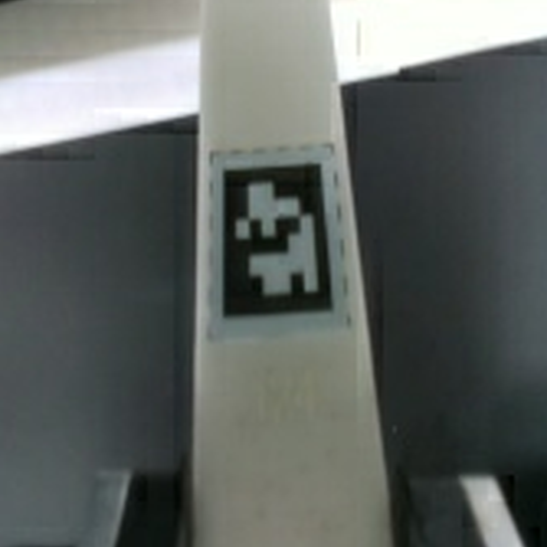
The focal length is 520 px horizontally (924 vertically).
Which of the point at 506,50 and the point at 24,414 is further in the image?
the point at 24,414

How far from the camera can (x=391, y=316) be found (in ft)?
1.046

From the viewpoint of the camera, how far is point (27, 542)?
0.435 metres

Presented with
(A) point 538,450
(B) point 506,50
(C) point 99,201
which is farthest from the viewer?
(A) point 538,450

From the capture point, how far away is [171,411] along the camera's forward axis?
354 millimetres

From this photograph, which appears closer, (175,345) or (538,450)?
(175,345)

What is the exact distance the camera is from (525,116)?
0.252 m

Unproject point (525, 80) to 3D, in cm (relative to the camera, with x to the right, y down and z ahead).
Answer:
(11.7, -5.0, 24.2)

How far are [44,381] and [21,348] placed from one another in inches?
0.85

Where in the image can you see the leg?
(280, 299)

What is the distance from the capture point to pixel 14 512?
16.21 inches

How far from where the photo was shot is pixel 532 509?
17.31 inches

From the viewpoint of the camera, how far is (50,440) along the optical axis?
36.5 centimetres

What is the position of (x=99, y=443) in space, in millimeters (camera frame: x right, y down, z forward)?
(-124, 68, 370)

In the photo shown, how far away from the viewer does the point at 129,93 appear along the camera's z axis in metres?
0.198

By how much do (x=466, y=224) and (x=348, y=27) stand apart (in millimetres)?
126

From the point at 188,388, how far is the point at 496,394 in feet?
0.685

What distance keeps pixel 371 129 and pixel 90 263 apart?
0.158 meters
